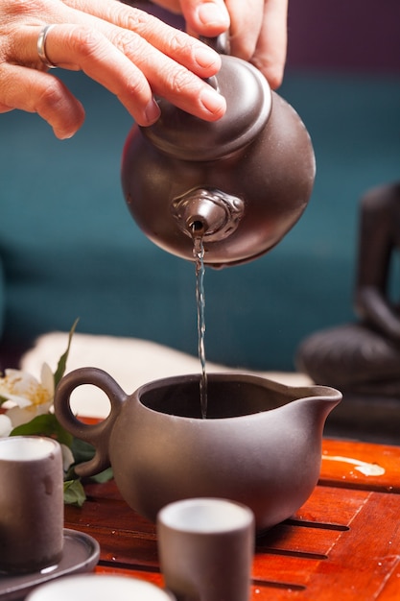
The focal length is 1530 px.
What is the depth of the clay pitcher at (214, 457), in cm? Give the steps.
Edge pixels: (54, 411), (323, 434)
Actual span: about 11.4 cm
Apparent span = sqrt((323 - 54)^2 + (434 - 411)^2) = 270 px
Distance = focal length * actual span / apparent span = 1530 * 11.4 / 270 = 64.6 cm
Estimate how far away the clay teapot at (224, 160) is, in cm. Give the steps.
Edge pixels: (283, 99), (150, 240)
Actual span: about 8.8 cm
Apparent span = sqrt((283 - 150)^2 + (240 - 99)^2) = 194 px
Distance = focal length * actual span / apparent span = 1530 * 8.8 / 194 = 69.4 cm
